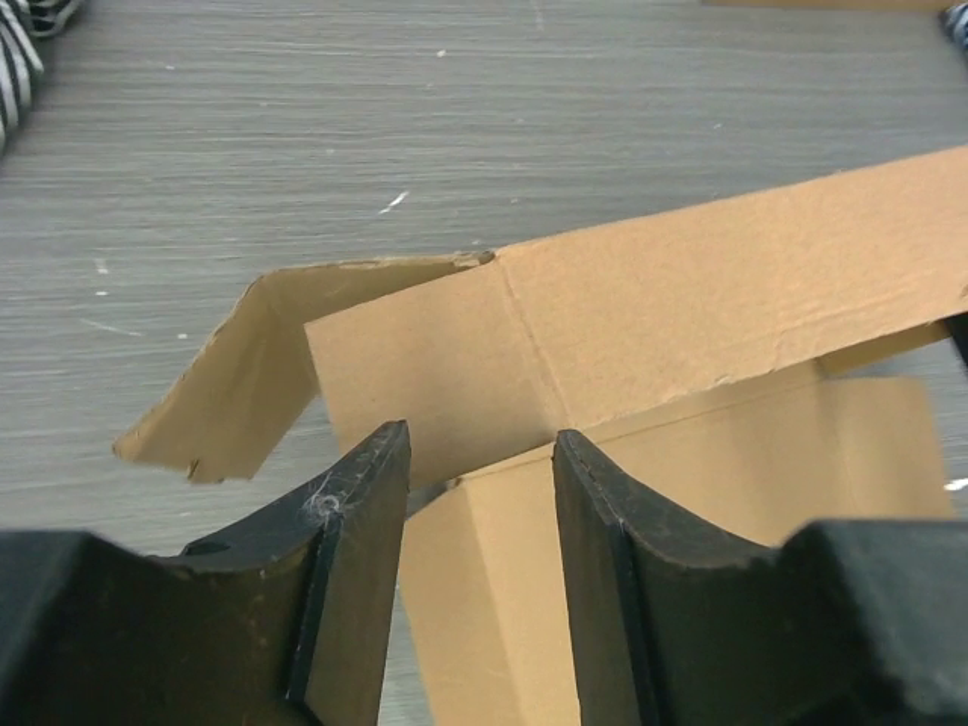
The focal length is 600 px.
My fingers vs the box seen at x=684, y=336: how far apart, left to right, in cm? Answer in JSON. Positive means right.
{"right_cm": 6.1}
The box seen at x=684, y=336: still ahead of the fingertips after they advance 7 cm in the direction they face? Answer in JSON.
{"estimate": false}
